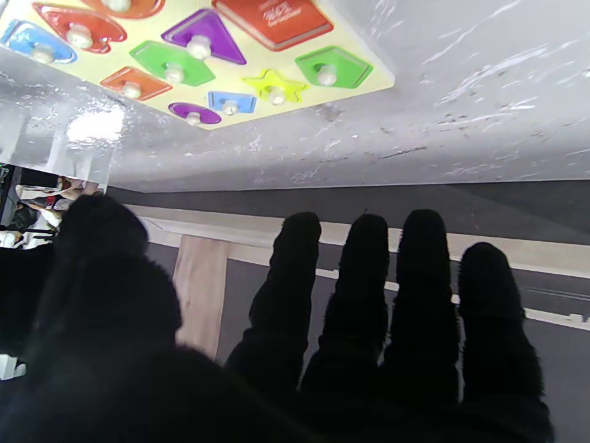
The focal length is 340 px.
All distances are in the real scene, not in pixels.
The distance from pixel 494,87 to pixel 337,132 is 153 mm.
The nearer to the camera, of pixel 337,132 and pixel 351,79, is pixel 351,79.
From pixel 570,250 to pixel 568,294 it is 53 mm.
